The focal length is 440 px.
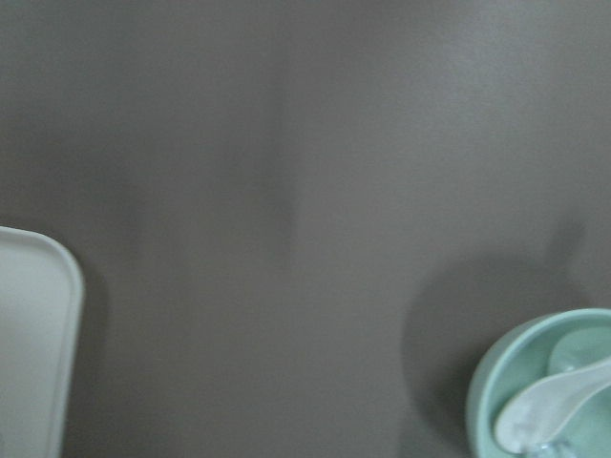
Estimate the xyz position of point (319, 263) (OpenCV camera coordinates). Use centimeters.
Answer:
(0.8, 2.0, 27.8)

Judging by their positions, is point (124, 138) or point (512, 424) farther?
point (124, 138)

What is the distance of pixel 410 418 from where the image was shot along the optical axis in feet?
0.91

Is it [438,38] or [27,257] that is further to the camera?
[438,38]

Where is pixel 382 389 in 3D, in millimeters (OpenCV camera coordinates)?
(48, 99, 277)

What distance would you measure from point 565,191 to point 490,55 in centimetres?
10.3

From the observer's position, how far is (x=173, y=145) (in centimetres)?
27.6

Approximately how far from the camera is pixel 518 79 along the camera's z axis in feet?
0.97

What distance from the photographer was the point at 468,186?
0.946ft

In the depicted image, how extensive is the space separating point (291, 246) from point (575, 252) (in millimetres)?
186

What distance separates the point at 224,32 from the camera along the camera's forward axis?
282 mm

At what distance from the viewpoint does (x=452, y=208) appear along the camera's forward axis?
0.941 ft

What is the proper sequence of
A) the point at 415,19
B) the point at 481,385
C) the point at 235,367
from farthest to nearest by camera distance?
the point at 415,19 → the point at 235,367 → the point at 481,385

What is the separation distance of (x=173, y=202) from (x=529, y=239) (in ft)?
0.75

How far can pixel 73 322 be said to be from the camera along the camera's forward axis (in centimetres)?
26.2

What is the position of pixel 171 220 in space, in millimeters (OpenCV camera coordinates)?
(-83, -7, 274)

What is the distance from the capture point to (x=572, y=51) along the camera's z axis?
0.30 m

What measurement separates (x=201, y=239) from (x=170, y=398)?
0.10 meters

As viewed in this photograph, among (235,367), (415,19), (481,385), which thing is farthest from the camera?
(415,19)

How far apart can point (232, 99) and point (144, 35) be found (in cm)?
6.8

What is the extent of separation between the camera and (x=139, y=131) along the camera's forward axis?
275 mm

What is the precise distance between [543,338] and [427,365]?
69 mm
